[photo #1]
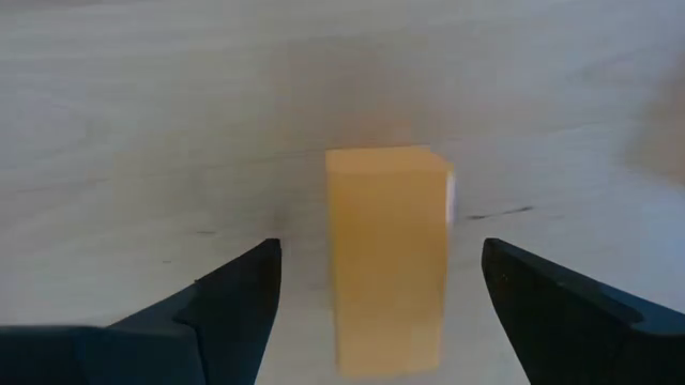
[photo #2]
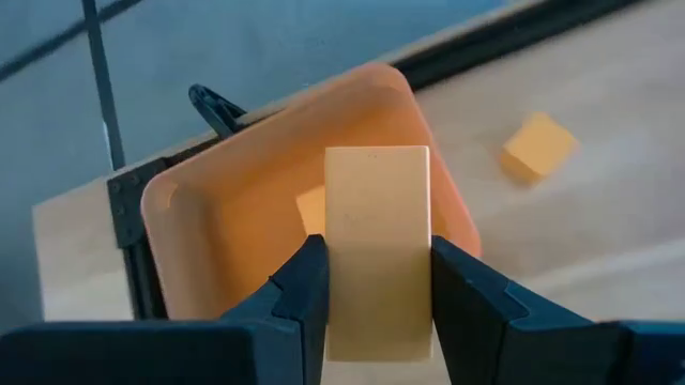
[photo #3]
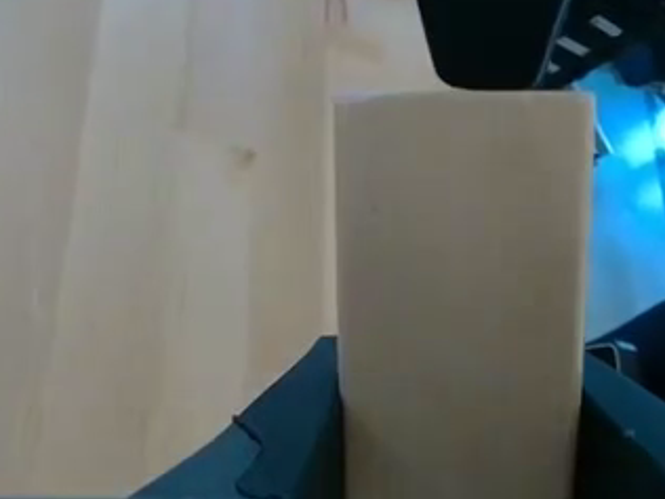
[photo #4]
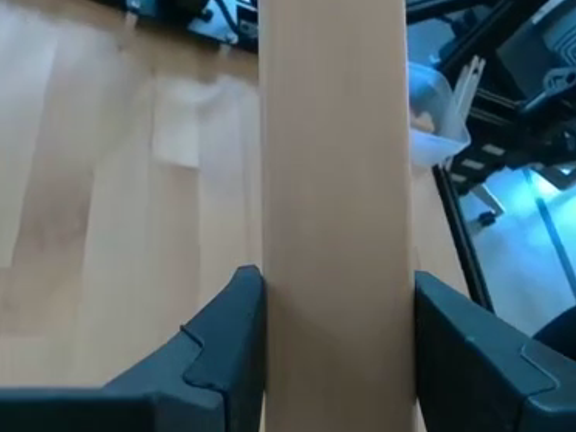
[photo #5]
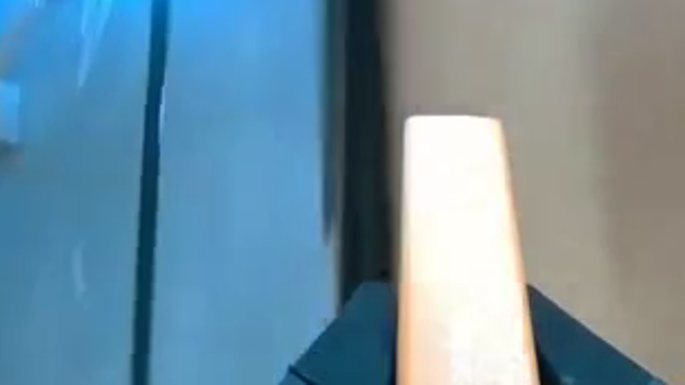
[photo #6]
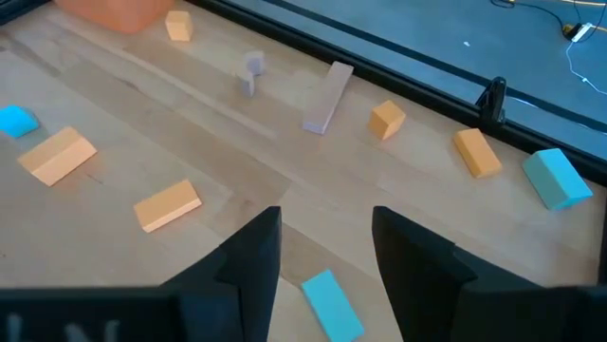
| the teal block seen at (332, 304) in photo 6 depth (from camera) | 27.2 centimetres |
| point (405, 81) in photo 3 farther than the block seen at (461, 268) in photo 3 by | 43.0 centimetres |
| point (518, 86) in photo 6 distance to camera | 162.3 centimetres |
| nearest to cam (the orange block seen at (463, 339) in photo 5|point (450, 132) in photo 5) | The orange block seen at (463, 339) in photo 5 |
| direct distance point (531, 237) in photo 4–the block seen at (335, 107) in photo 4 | 246.6 centimetres |
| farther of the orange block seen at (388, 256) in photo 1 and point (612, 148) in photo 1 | Point (612, 148) in photo 1 |
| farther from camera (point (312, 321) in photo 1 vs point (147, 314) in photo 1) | Point (312, 321) in photo 1 |
